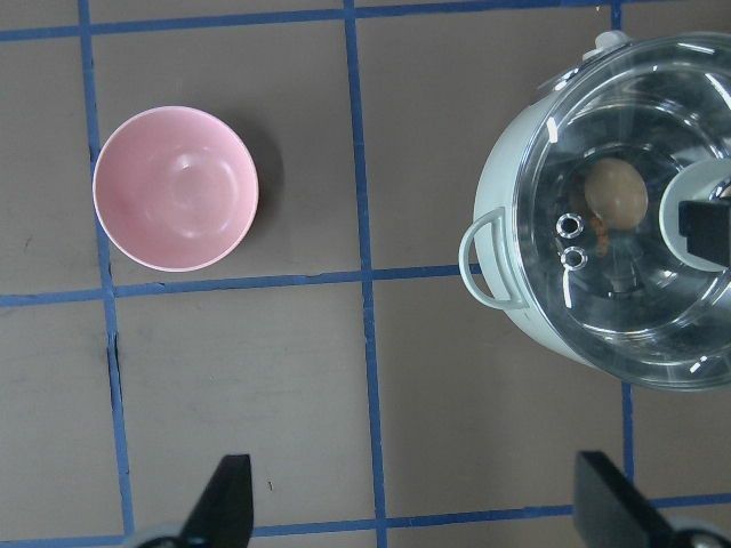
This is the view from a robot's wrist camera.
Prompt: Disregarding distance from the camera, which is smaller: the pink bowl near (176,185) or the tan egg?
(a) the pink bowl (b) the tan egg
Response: b

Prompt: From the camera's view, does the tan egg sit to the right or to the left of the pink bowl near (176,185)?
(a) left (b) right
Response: b

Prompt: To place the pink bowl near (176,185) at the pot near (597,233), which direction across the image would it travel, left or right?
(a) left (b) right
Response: b

